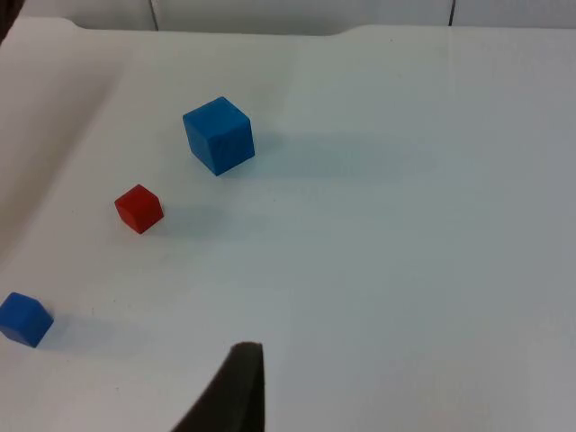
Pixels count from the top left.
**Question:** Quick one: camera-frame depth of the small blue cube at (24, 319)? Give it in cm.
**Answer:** 42.8 centimeters.

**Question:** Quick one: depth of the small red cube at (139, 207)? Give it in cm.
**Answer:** 49.7 centimeters.

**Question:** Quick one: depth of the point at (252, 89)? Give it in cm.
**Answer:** 64.9 centimeters.

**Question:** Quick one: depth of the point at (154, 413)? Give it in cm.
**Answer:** 40.1 centimeters.

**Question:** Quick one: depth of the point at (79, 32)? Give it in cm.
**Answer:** 75.2 centimeters.

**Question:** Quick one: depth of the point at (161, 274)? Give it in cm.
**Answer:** 48.2 centimeters.

